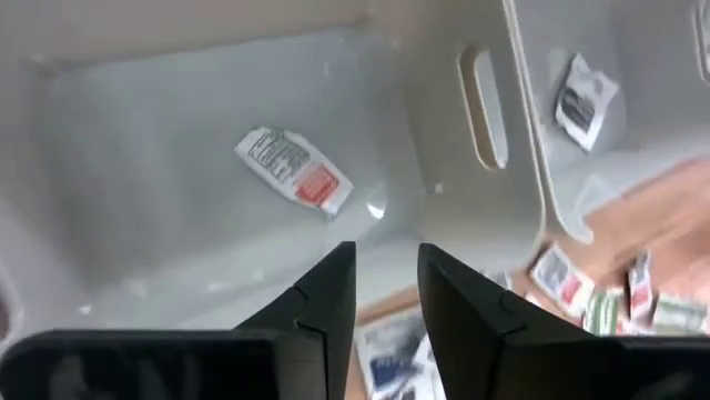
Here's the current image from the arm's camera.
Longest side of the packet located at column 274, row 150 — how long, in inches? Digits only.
2.4
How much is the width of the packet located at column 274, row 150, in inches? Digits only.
1.2
